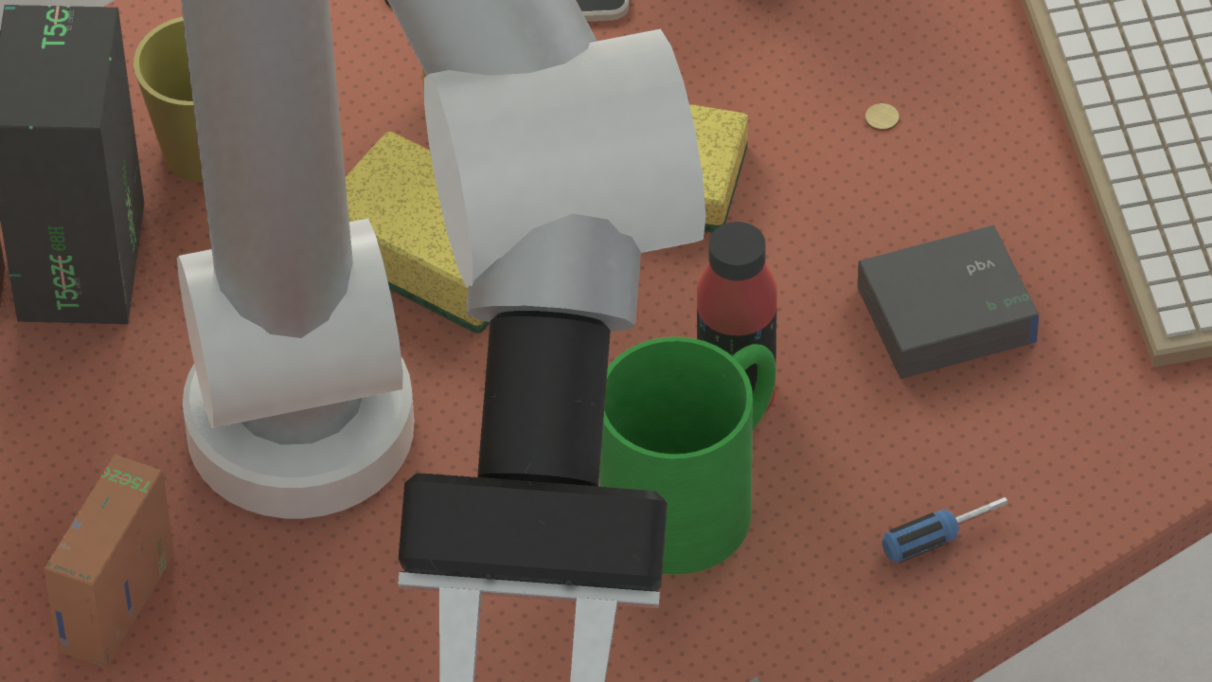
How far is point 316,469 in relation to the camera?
272.0 cm

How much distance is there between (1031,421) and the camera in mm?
2777

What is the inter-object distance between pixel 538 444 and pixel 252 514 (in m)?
0.613

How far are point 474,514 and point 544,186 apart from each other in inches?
5.57

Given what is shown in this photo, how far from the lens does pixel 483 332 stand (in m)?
2.822

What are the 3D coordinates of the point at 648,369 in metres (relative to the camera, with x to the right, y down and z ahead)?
(0.022, 0.015, 2.701)

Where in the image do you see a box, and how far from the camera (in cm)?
(68, 165), 272.6 cm

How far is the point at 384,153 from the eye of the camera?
285.3 cm

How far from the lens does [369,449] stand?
2728 mm

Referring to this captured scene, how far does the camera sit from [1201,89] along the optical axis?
290.4 centimetres

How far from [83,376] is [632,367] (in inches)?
12.68

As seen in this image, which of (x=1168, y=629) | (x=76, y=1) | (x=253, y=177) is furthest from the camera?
(x=76, y=1)

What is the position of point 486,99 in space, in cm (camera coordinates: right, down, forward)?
(-5.1, -10.2, 216.0)

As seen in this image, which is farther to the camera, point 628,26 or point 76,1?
point 76,1

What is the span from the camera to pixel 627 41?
2.189 metres

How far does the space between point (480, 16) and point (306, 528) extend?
0.621m

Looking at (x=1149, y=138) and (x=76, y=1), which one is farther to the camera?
(x=76, y=1)

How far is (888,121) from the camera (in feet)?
9.556
